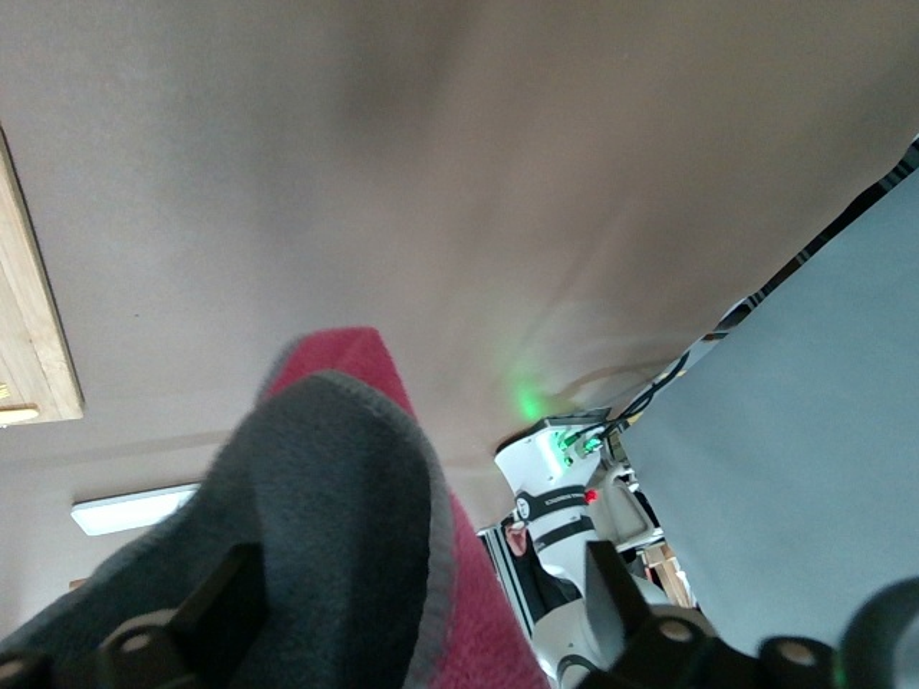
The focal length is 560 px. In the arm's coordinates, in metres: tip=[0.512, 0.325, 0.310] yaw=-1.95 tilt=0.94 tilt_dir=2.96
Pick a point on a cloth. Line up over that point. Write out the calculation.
Cloth: at (345, 488)
Where the gripper would land: (381, 369)
Error right in the picture: about -0.017 m
Error up in the picture: about 0.017 m (measured in the arm's xy plane; from this camera angle, the point appears below the landing spot)
Picture right, in the arm's axes = (cos(yaw), sin(yaw)) = (cos(-1.95), sin(-1.95)) = (-0.370, -0.929)
Picture up, in the arm's axes = (-sin(yaw), cos(yaw)) = (0.929, -0.370)
Move = error right * picture right + error up * picture up = -0.017 * (-0.370, -0.929) + 0.017 * (0.929, -0.370) = (0.022, 0.010) m
New position = tip + move = (0.512, 0.325) + (0.022, 0.010) = (0.534, 0.335) m
Length of the move = sqrt(0.022^2 + 0.010^2) = 0.024 m
Lined up to begin with (within 0.02 m)? 0.024 >= 0.02, so no
